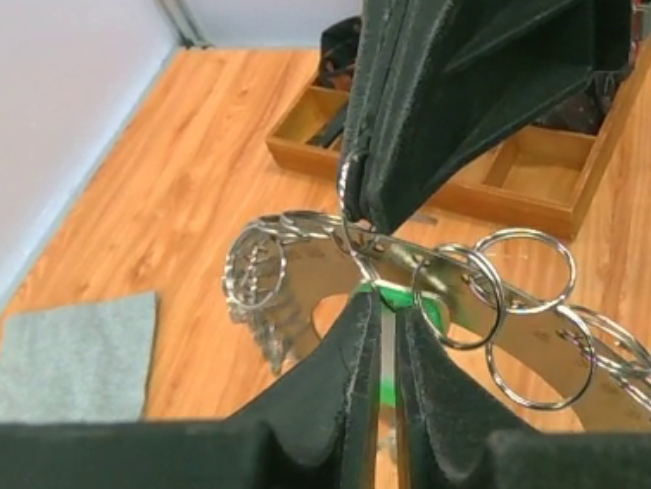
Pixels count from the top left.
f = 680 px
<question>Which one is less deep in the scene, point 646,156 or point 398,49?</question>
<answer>Point 398,49.</answer>
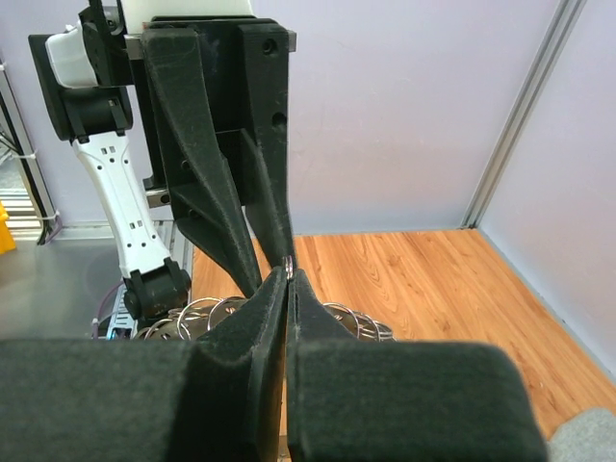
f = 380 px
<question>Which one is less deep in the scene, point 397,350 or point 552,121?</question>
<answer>Point 397,350.</answer>
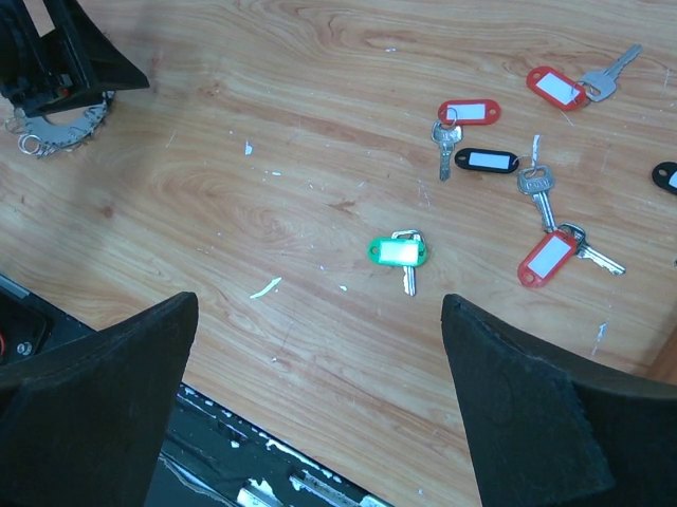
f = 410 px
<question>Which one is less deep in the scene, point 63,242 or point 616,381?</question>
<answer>Point 616,381.</answer>
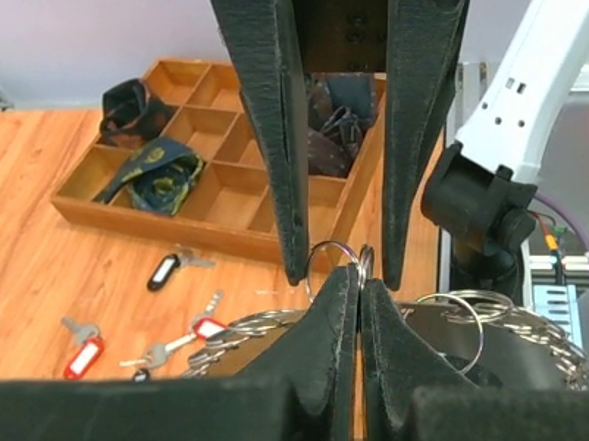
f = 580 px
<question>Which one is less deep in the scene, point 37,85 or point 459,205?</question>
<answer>Point 459,205.</answer>
